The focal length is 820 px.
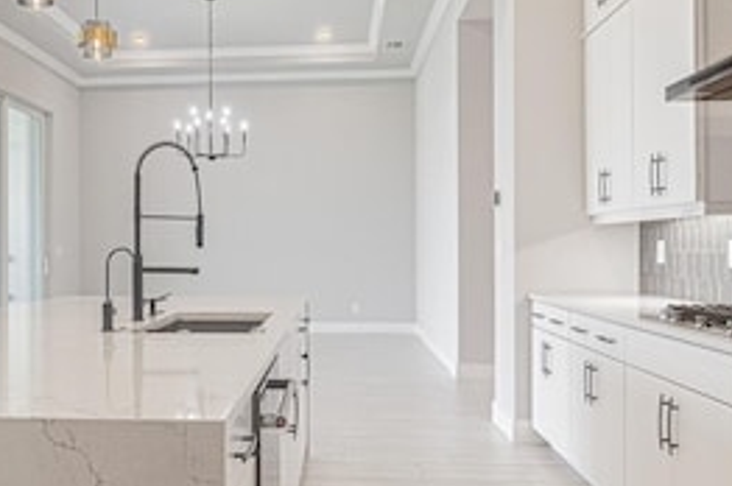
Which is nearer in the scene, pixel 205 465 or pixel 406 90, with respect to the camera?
pixel 205 465

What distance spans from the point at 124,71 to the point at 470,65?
4543 mm

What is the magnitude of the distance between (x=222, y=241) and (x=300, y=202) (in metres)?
1.08

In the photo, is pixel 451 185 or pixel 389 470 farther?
pixel 451 185

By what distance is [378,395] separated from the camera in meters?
6.09

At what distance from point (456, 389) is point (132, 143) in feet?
18.5

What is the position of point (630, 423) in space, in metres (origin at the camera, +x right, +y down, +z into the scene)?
(0.95, 0.67, 3.14)

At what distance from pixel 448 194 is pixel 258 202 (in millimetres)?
3305

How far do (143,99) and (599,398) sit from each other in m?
7.90

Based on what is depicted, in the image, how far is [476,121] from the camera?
698 centimetres

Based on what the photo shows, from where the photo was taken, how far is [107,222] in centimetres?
1012

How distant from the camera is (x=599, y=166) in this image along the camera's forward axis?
172 inches

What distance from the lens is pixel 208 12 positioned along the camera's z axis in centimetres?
758

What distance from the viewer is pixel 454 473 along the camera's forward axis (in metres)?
4.08

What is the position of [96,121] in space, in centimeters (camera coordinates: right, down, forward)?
(-342, -153, 1001)

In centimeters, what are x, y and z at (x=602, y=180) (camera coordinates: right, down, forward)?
(118, -32, 434)

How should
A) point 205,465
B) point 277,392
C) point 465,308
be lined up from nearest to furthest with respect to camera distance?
point 205,465, point 277,392, point 465,308

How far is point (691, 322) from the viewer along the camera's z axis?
2891 millimetres

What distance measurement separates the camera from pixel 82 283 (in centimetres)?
1000

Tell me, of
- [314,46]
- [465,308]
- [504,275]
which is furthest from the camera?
[314,46]

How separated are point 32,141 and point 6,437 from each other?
8.18m

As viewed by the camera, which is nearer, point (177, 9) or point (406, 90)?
point (177, 9)

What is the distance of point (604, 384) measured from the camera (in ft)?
11.2
